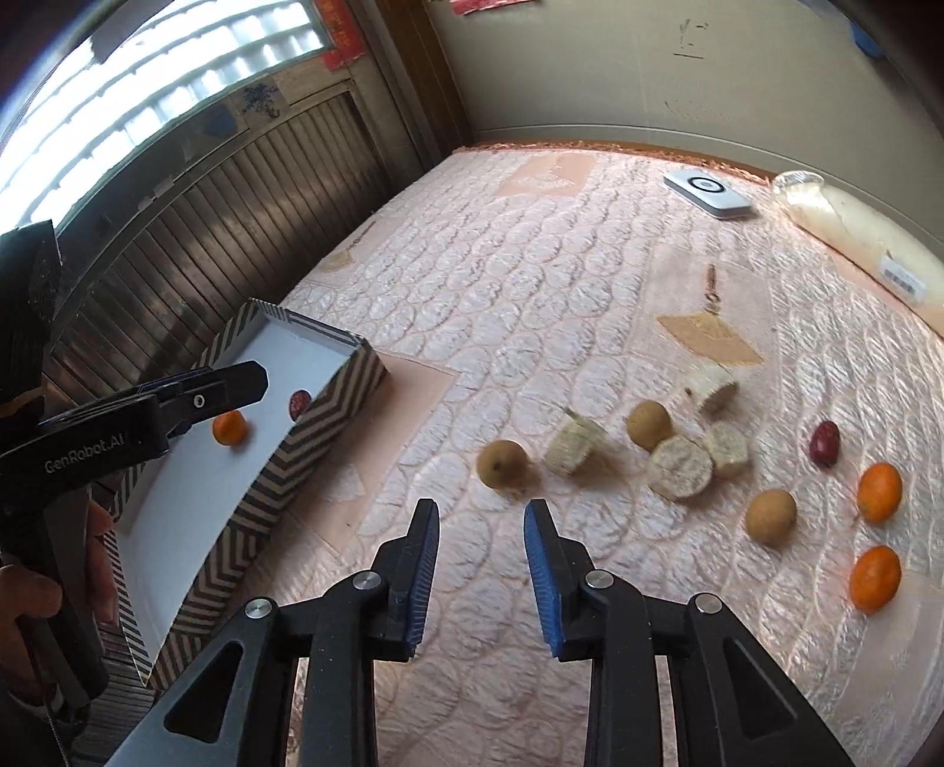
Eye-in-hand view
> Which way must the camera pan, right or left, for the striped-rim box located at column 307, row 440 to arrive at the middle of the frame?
Left
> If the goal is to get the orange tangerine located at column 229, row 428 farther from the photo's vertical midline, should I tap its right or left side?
Right
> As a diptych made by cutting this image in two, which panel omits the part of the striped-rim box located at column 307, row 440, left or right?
Right
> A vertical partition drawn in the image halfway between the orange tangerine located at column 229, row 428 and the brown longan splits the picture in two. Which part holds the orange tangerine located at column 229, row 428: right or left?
Left
